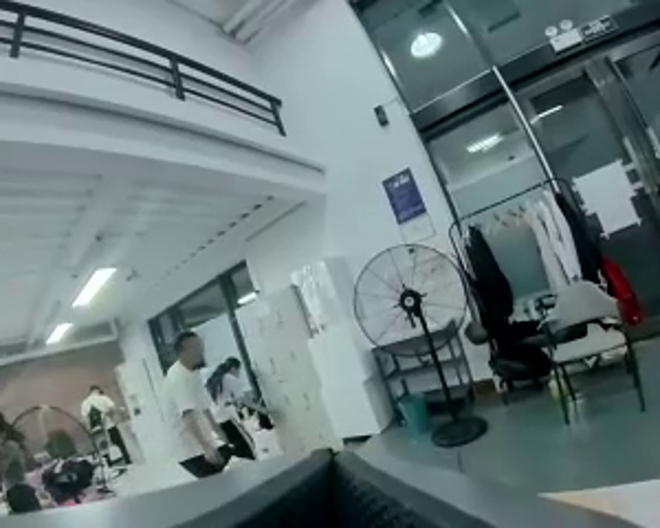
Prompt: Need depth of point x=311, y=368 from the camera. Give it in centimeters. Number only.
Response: 327.7

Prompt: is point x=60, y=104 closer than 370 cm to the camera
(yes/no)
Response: yes

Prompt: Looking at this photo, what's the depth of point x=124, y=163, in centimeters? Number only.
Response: 185.1

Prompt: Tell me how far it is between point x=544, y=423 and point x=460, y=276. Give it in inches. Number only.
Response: 54.1

